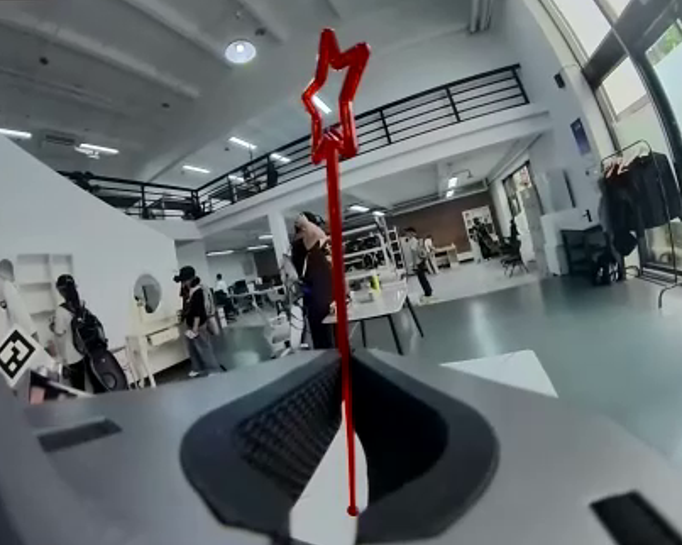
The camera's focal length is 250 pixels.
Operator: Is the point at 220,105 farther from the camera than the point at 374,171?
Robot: Yes.
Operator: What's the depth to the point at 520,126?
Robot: 3.18 m.
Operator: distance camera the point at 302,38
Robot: 4.08 m.
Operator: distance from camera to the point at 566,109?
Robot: 2.35 m.
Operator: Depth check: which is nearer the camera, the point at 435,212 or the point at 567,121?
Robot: The point at 567,121.
